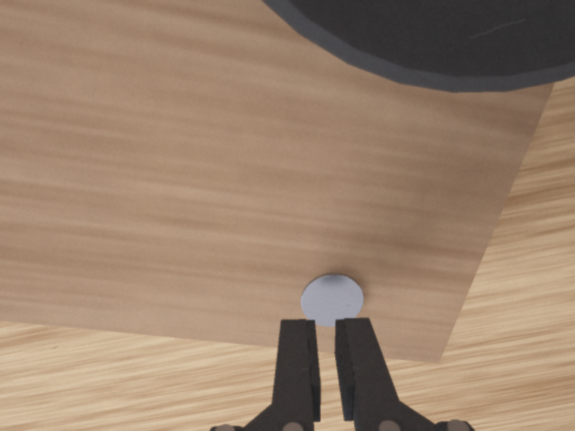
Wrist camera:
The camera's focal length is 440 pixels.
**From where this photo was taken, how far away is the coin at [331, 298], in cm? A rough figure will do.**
16 cm.

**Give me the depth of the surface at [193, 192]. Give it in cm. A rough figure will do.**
14 cm.

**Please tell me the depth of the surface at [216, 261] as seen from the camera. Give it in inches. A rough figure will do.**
6 in.

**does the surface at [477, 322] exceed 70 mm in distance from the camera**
Yes.

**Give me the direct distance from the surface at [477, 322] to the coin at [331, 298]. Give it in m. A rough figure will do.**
0.06 m.

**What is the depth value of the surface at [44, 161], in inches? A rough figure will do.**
5 in.

